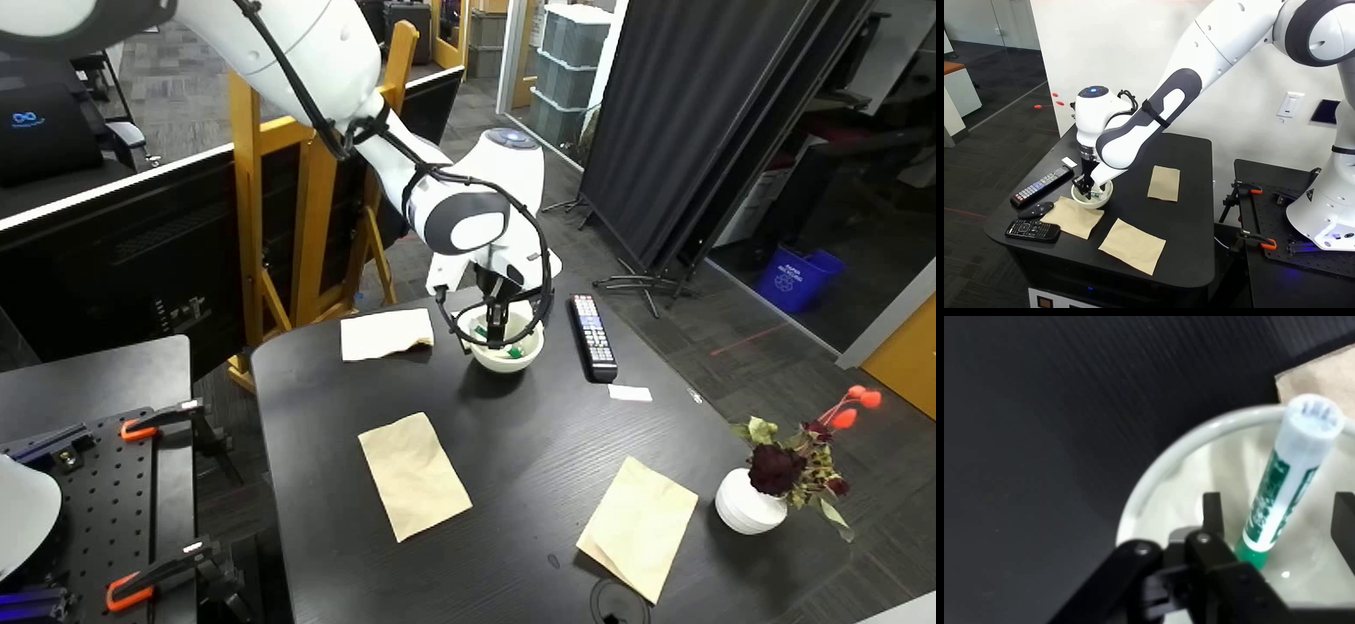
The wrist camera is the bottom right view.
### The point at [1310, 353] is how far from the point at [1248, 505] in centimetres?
8.3 cm.

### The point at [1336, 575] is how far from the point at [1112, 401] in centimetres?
15.5 cm.

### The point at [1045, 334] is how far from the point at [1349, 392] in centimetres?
14.9 cm.

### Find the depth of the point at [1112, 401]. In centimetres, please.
20.0 cm.

